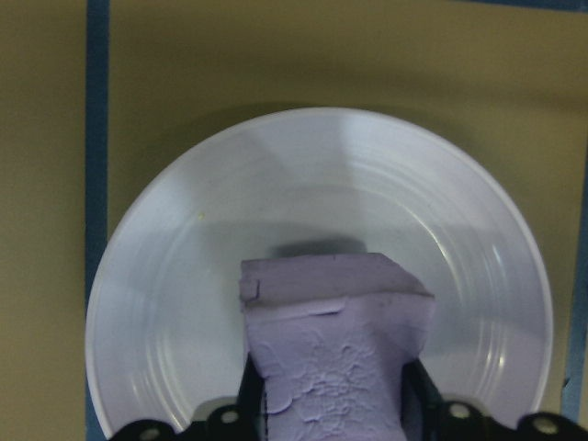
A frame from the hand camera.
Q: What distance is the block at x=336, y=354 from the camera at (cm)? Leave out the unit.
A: 13.7
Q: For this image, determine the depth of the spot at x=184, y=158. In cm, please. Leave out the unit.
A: 17.3
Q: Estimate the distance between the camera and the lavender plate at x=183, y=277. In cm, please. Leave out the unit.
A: 19.2
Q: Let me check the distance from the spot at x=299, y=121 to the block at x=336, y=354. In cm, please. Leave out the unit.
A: 9.3
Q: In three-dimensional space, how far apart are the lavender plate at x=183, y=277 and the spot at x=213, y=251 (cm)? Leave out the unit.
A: 1.8
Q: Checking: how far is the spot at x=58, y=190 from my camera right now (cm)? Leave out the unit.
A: 19.1
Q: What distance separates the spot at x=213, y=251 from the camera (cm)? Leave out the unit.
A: 19.4
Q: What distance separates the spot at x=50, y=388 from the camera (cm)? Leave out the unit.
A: 19.8
